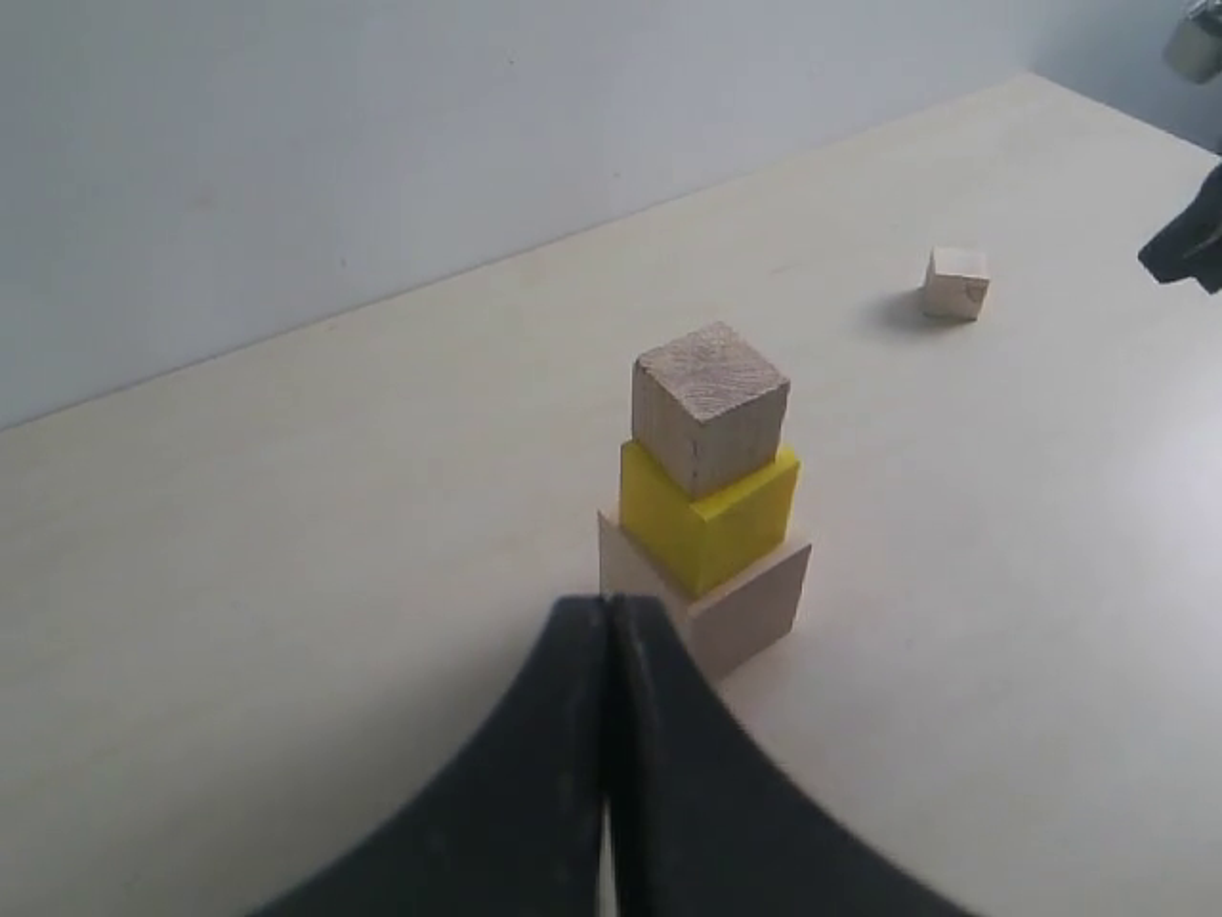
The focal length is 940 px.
A horizontal scan of the image sees the smaller pale wood cube @ 957,277 before the yellow cube @ 707,539. At which edge, left or right, does the scan finish? left
If the box drawn around the smaller pale wood cube @ 957,277 is expanded until it covers the yellow cube @ 707,539 too, which vertical edge of the box stays where it was, the left or right one? right
